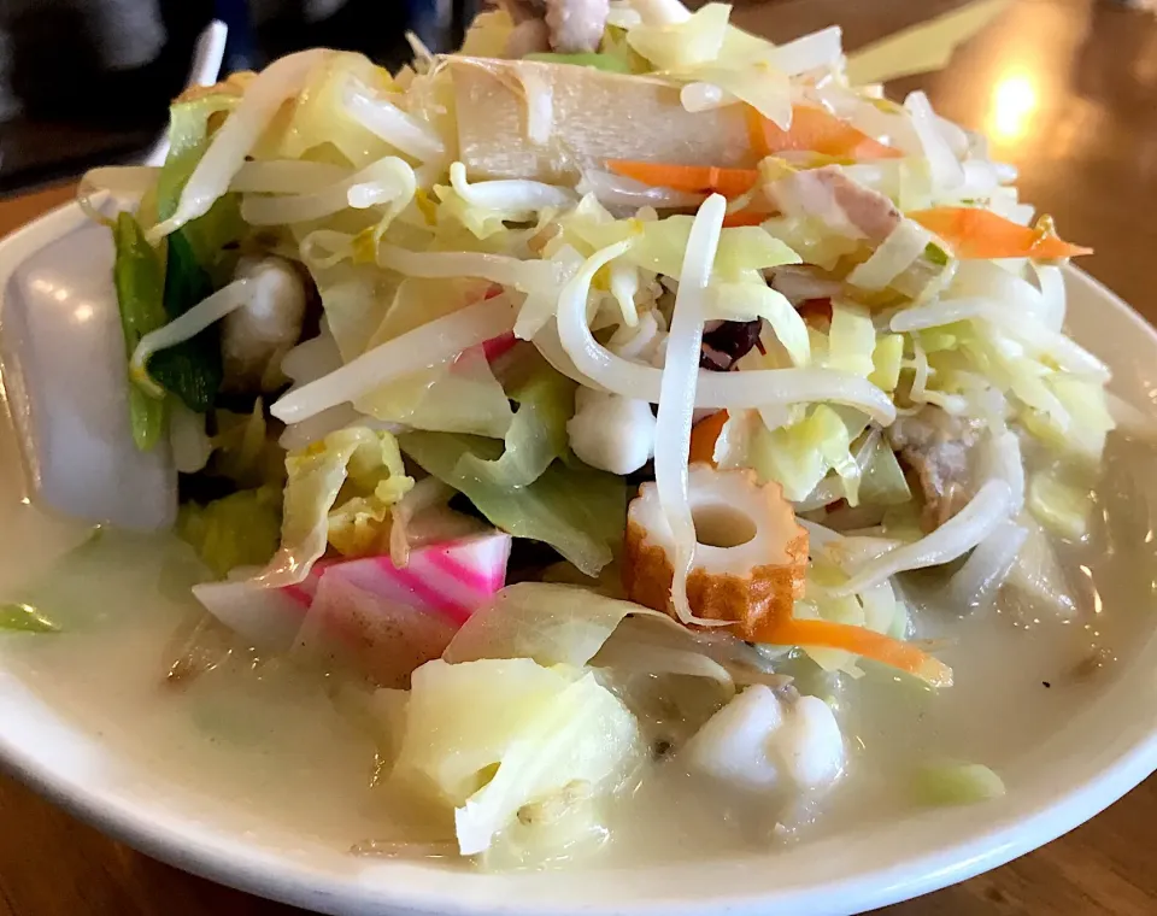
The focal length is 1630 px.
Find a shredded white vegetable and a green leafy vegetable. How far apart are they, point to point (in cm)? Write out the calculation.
Shredded white vegetable: at (683, 397), depth ≈ 22.2 cm
Green leafy vegetable: at (139, 316), depth ≈ 24.1 cm
Difference in the image plane ≈ 8.0 cm
Depth difference = 24.1 − 22.2 = 1.9 cm
Total distance = √(difference in the image plane² + depth difference²) = √(8.0² + 1.9²) = 8.2 cm
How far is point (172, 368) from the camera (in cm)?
24.3
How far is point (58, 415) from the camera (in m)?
0.24
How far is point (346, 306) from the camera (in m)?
0.23
